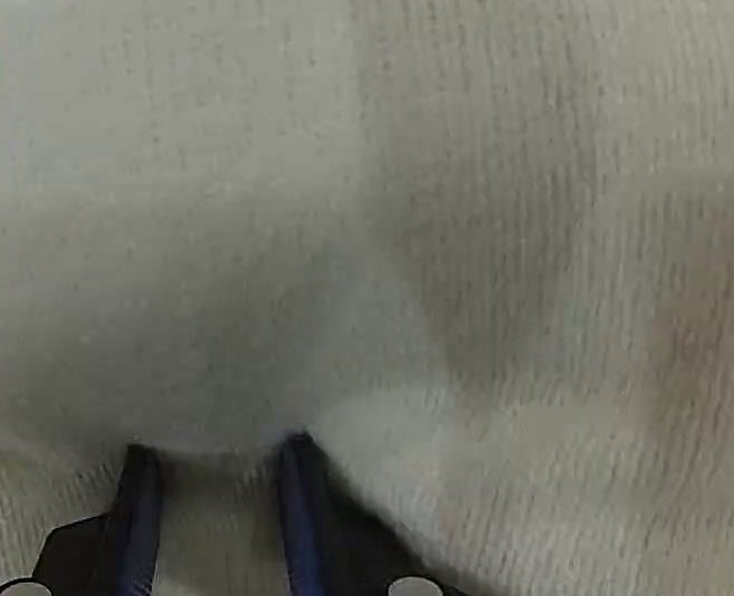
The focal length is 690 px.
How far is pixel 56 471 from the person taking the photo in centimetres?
10.3

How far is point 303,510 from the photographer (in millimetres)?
88

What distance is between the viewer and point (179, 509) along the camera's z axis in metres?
0.107

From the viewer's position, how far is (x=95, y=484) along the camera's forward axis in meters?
0.104

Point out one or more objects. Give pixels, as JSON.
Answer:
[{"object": "cream sweater", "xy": [504, 19]}]

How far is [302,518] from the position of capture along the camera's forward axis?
88mm
